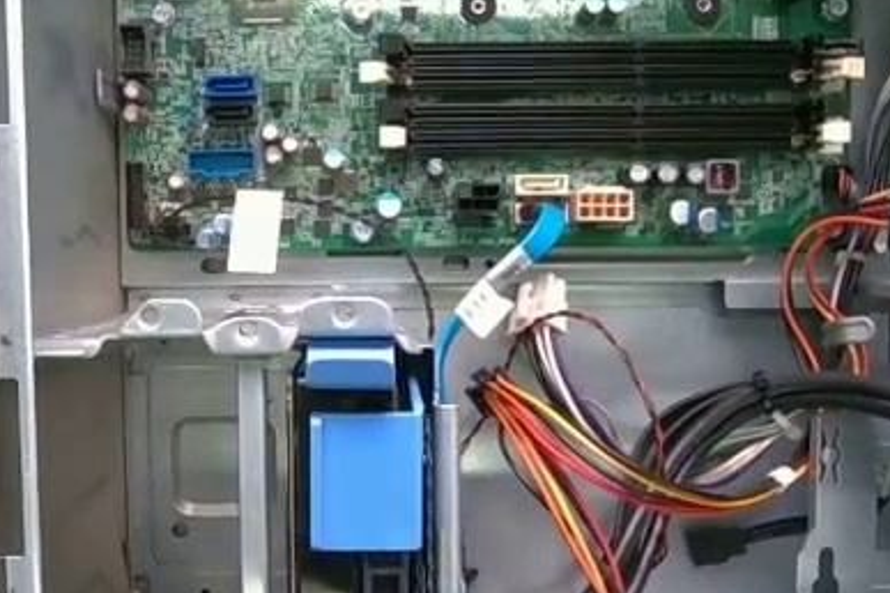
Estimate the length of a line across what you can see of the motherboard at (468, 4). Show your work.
Actual span ≈ 24.3 cm
Endpoints: (120, 4), (849, 4)
Span in the image = 849 - 120 = 729 px
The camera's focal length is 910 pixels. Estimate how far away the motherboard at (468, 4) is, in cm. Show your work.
Distance = focal length * actual span / span in the image = 910 * 24.3 / 729 = 30.3 cm
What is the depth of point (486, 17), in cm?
30.3
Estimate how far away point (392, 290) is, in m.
0.32
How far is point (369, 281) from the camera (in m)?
0.32
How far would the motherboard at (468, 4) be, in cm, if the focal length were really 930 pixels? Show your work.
Distance = focal length * actual span / span in the image = 930 * 24.3 / 729 = 31.0 cm
